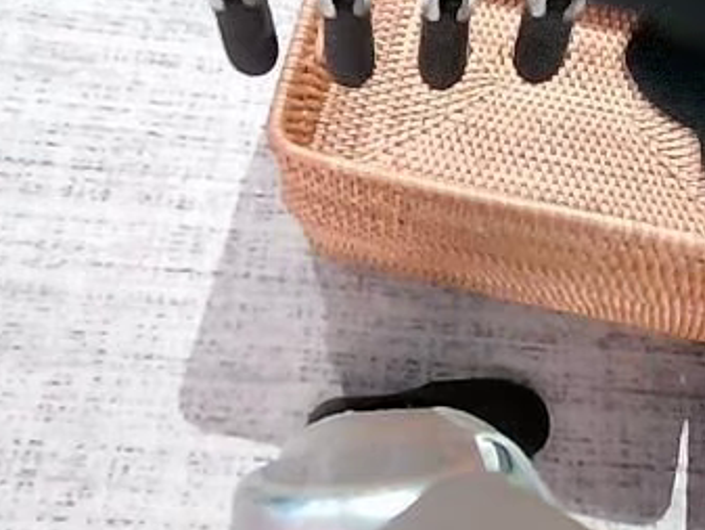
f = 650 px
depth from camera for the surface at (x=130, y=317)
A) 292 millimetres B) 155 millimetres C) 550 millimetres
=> C
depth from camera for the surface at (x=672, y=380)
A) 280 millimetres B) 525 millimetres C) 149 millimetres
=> B
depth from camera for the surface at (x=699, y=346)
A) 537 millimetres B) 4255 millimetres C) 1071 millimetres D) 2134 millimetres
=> A
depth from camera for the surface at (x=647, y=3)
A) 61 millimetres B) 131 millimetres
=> A
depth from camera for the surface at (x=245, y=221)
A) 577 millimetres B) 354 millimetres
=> A
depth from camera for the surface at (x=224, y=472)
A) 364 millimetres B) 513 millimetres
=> B
